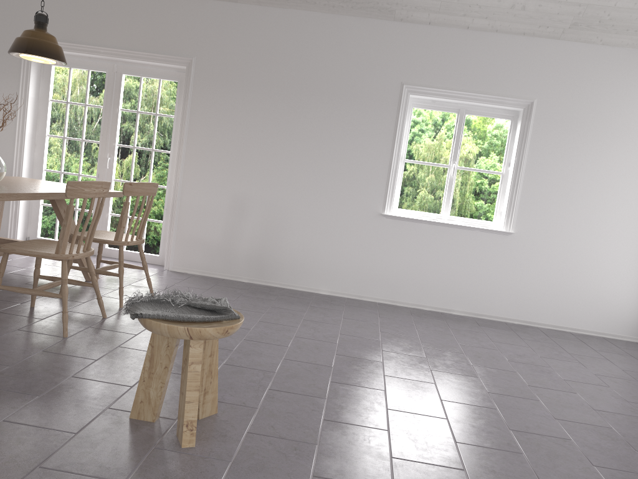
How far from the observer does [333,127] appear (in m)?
5.26

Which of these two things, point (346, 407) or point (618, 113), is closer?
point (346, 407)

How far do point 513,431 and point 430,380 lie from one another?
2.18 feet

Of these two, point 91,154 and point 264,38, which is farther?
point 91,154

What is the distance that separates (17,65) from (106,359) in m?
3.95

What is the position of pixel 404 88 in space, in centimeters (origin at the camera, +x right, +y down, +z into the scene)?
(79, -141, 516)

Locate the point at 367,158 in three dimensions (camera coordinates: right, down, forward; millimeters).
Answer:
(466, -768, 5260)

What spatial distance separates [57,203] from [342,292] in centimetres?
265

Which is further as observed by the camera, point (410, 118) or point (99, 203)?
point (410, 118)

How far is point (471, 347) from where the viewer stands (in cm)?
417

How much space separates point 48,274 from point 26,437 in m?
2.88

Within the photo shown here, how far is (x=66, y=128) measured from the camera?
5.70 meters

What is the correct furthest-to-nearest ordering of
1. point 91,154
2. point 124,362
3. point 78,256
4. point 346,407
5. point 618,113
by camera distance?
point 91,154 → point 618,113 → point 78,256 → point 124,362 → point 346,407

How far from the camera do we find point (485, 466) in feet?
7.58

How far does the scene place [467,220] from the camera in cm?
542

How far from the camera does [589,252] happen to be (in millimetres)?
5159

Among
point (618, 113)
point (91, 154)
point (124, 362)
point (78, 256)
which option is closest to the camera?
point (124, 362)

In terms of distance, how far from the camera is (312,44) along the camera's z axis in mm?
5209

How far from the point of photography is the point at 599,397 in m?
3.41

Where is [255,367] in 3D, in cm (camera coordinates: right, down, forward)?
(-36, 72, 310)

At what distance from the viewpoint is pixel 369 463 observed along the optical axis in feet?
7.22

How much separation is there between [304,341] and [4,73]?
422cm

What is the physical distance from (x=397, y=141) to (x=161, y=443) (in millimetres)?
3786
